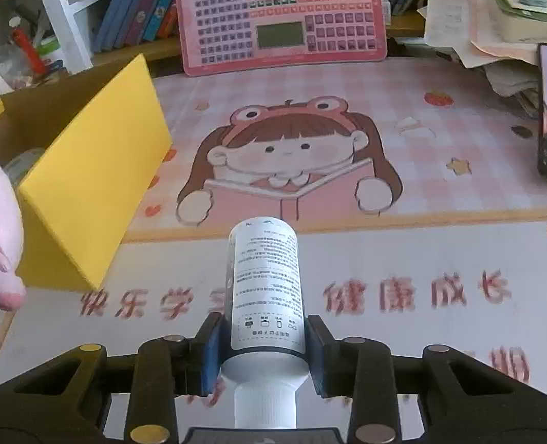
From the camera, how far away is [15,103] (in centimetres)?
39.7

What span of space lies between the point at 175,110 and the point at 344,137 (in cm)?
23.6

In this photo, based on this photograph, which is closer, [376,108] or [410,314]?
[410,314]

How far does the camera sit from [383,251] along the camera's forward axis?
0.28 m

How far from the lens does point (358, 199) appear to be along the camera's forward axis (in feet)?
1.06

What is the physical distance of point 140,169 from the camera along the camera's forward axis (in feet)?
1.19

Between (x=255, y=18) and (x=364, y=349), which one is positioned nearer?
(x=364, y=349)

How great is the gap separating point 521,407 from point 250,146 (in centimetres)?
37.3

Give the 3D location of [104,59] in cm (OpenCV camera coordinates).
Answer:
(-31.4, -30.8, 63.0)

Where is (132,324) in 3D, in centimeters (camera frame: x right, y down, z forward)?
(-10.3, 7.5, 26.4)

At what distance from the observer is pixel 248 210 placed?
33.2cm

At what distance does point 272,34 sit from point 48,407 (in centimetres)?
56.3

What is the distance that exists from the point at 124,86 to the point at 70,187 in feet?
0.40

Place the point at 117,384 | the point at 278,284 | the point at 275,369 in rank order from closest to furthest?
the point at 117,384 < the point at 275,369 < the point at 278,284

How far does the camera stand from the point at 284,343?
0.12m

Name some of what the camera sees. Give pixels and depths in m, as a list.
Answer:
- white bottle [266,286]: 0.136 m

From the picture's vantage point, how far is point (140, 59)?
1.147 ft

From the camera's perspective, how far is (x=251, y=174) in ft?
1.21
